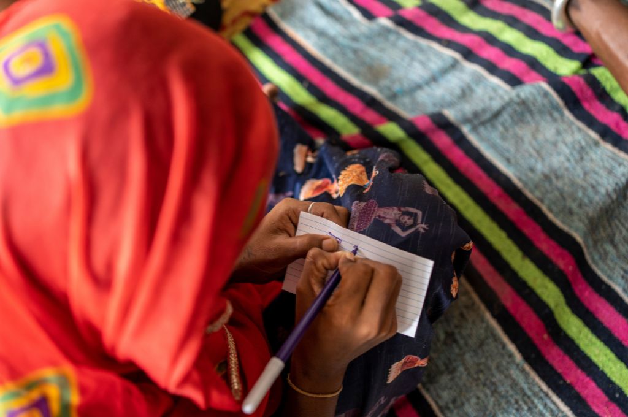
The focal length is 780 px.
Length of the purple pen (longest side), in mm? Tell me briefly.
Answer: Approximately 149 mm.
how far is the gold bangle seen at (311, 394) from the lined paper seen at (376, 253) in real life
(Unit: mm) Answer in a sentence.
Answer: That's roughly 126 mm.
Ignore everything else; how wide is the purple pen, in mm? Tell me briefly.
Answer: About 9 mm.
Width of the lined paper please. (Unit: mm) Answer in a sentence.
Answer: It measures about 120 mm.
